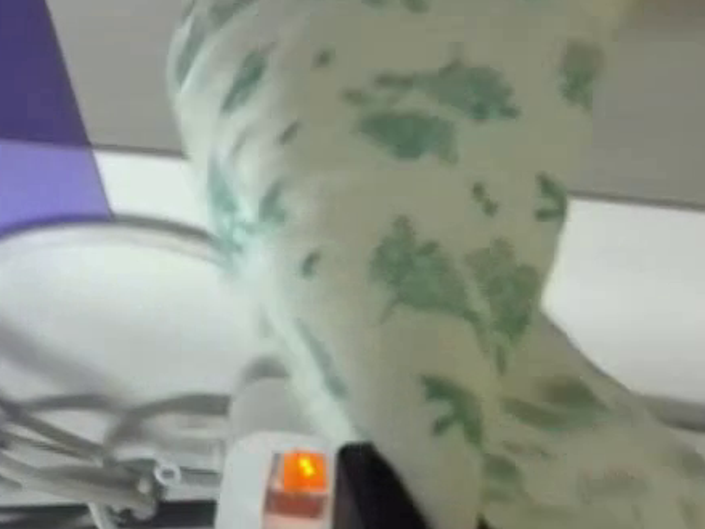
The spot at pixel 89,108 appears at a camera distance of 45 cm.
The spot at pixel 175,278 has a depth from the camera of 49 cm.
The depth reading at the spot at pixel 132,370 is 51 cm.
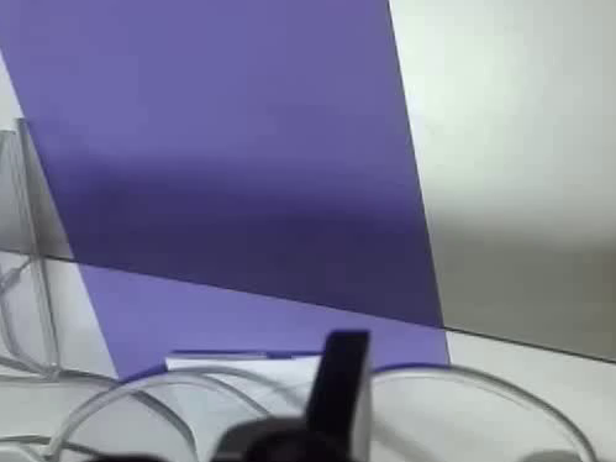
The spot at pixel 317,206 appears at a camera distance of 60 cm.
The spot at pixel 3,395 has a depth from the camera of 76 cm.
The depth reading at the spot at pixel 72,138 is 63 cm.
